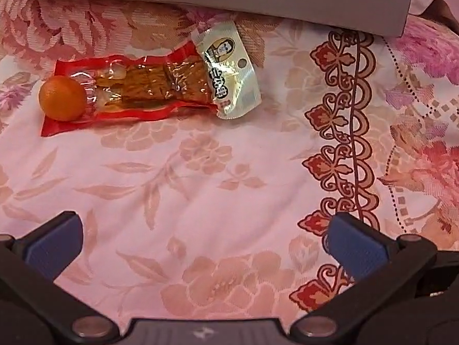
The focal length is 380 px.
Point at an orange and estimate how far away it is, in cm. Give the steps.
Location: (62, 98)
Endpoints: (62, 75), (62, 121)
Span in the image = 121 - 75 = 46 px
True span ≈ 3.3 cm
Distance from the camera = focal length · true span / span in the image = 380 · 3.3 / 46 = 27.3 cm
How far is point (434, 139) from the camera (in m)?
0.255
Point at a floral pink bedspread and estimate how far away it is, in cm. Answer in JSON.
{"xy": [206, 217], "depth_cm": 20.8}
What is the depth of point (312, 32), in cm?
27.8
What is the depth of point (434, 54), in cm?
26.3
